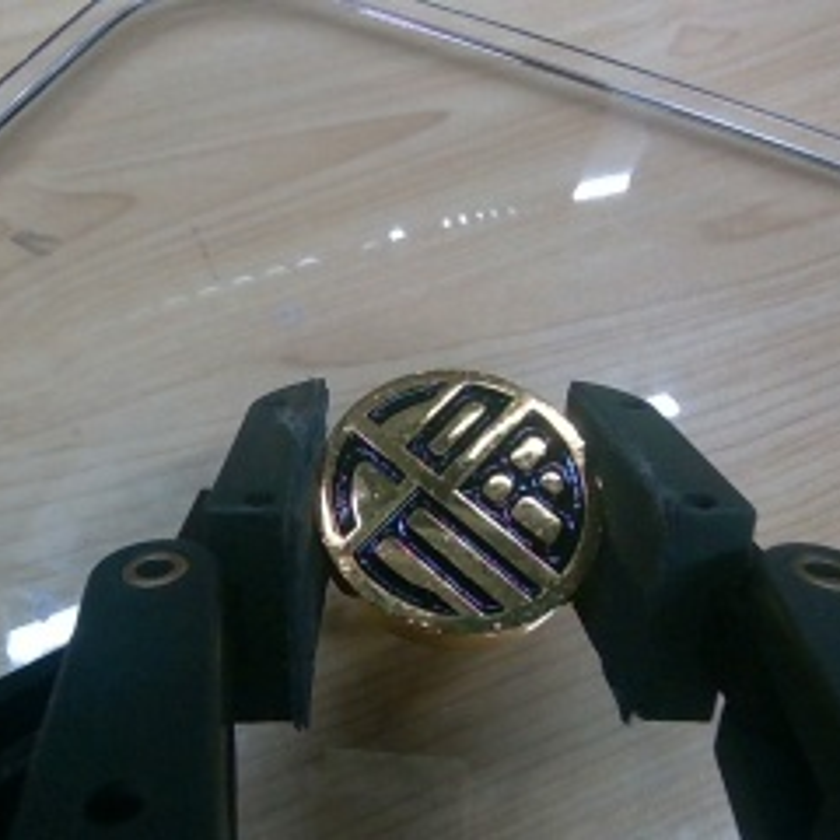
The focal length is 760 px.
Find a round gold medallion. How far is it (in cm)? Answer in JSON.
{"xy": [460, 526], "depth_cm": 8.0}
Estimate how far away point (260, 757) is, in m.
0.107
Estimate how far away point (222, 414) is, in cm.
13.5
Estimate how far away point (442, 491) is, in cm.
8.1
